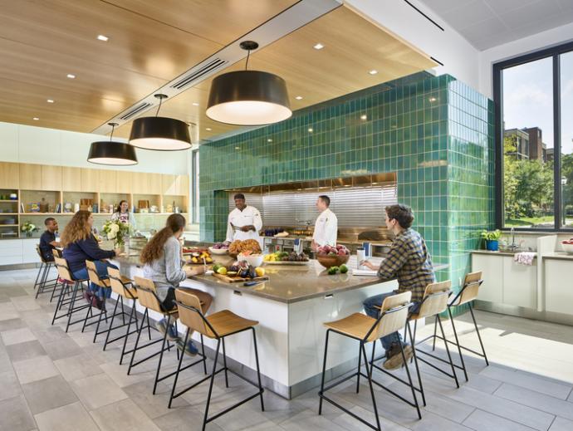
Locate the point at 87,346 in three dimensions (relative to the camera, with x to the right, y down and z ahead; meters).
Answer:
(-1.94, 1.28, 3.67)

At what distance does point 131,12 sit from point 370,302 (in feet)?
9.48

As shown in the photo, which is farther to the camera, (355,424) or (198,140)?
(198,140)

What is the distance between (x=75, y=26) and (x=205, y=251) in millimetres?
2291

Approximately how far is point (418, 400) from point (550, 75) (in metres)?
4.83

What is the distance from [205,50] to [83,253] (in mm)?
2787

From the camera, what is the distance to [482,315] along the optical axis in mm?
4809

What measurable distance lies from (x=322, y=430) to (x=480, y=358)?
1890 mm

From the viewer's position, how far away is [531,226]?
5.19 meters

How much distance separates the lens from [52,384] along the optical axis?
9.36 feet

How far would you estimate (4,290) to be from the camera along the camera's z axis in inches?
253

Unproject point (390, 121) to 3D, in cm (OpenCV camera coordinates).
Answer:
(141, -127, 511)

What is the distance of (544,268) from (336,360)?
3191mm

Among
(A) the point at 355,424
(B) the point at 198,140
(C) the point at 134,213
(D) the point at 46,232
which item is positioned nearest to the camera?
(A) the point at 355,424

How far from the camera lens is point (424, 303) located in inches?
100

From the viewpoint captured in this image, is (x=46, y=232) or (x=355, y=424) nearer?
(x=355, y=424)

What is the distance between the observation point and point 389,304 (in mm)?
2201

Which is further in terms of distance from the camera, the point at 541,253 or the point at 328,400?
the point at 541,253

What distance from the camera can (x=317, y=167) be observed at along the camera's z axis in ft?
20.3

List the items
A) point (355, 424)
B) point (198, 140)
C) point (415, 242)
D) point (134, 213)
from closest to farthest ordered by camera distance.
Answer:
1. point (355, 424)
2. point (415, 242)
3. point (198, 140)
4. point (134, 213)

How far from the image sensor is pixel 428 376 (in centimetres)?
297

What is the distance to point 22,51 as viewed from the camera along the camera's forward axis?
3.56m

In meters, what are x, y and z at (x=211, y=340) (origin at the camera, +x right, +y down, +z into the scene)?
(-0.64, 1.06, 3.22)
